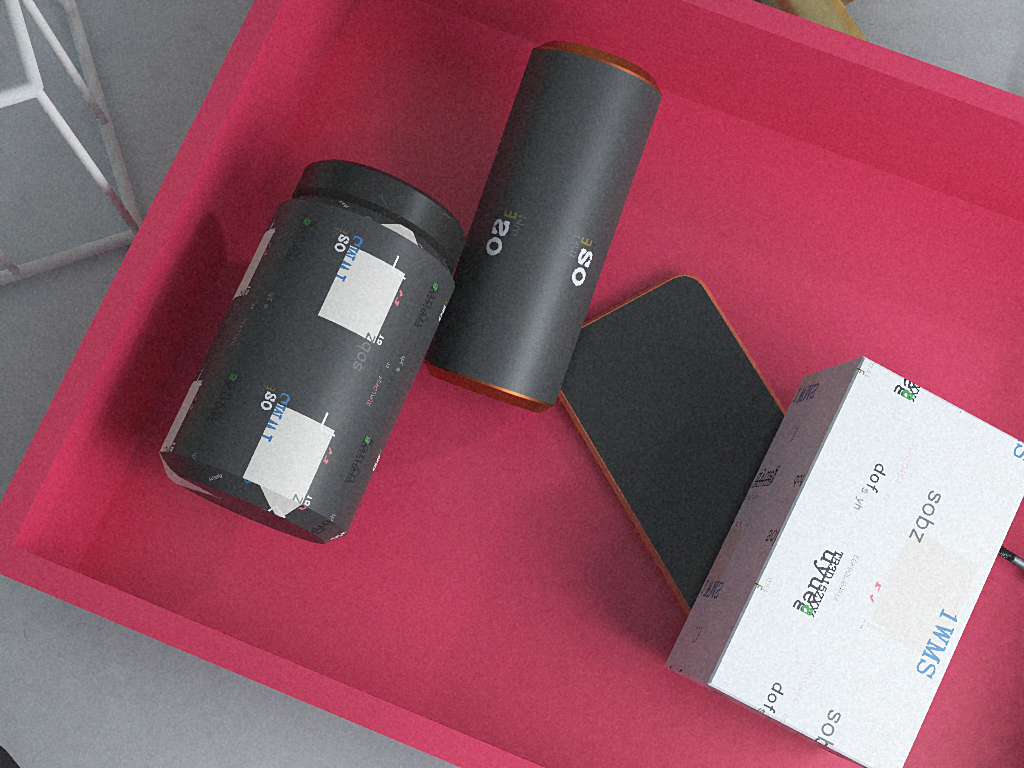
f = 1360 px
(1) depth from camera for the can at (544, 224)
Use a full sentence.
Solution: From the lens, the can at (544, 224) is about 49.5 cm away.
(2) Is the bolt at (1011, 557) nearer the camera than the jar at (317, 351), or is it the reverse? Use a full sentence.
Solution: Of the bolt at (1011, 557) and the jar at (317, 351), the camera is closer to the jar.
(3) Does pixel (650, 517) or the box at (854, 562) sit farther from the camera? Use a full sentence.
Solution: Of the pair pixel (650, 517) and the box at (854, 562), the one farther out is pixel (650, 517).
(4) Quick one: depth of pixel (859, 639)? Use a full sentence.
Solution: The scene depth at pixel (859, 639) is 45.3 cm.
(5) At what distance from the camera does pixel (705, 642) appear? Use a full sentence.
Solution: The picture puts pixel (705, 642) at a depth of 47.1 cm.
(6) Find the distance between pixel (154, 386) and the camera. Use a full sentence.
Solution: The scene depth at pixel (154, 386) is 53.5 cm.
